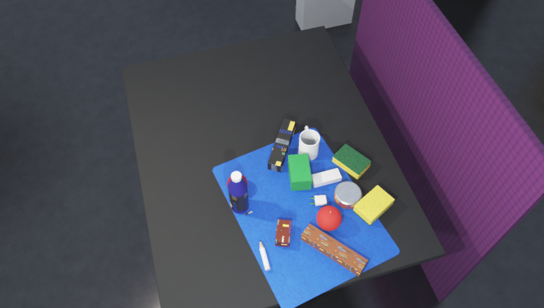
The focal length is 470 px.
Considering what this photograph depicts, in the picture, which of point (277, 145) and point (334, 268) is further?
point (277, 145)

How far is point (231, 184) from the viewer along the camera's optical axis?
1353mm

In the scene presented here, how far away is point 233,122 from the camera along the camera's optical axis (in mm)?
1672

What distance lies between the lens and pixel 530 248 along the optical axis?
2038mm

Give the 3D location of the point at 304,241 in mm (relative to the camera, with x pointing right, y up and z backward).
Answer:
(98, -261, -1410)

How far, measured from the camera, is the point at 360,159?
1540 mm

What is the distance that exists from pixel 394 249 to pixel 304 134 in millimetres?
461

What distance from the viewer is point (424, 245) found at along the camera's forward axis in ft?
4.62

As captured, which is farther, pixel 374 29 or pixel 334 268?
pixel 374 29

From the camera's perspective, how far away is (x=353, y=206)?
1.46 meters

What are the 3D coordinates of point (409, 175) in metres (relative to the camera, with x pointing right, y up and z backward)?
(0.553, -0.088, -1.897)

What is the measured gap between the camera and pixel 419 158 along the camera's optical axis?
5.821ft

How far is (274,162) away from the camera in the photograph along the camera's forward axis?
1528mm

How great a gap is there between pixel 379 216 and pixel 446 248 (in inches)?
17.66

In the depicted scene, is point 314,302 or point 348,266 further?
point 314,302

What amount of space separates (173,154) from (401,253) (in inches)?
31.49

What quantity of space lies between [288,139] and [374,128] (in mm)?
318
